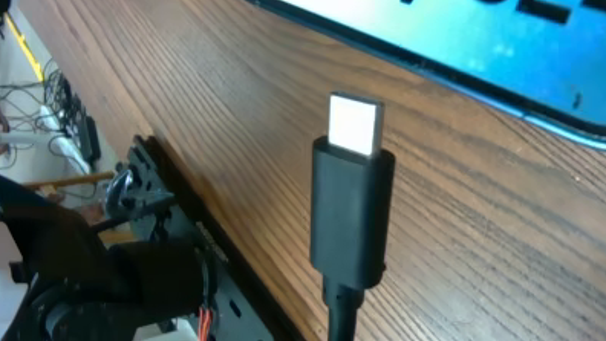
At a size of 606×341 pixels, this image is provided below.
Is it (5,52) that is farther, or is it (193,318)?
(5,52)

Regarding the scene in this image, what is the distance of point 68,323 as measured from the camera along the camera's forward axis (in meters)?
0.28

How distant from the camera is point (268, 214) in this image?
1.261 ft

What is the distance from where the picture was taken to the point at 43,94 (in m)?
2.66

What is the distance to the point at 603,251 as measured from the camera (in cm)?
22.5

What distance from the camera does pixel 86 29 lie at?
1.953 ft

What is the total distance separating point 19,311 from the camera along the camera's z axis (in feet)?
0.85

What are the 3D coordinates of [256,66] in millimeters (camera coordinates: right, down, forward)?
(-35, -80, 394)

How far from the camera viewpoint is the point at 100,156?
7.429 feet

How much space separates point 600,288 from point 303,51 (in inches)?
9.51

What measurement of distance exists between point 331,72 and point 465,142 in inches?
4.39

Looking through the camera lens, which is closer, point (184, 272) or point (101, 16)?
point (184, 272)

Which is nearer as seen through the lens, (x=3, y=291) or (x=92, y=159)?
(x=3, y=291)

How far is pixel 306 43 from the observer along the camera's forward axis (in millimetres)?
356

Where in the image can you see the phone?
(519, 2)

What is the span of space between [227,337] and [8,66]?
3.15 meters

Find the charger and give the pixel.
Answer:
(351, 216)

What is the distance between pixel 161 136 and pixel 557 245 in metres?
0.37

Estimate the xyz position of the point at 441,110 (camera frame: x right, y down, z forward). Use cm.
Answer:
(8.1, -3.5, 28.5)
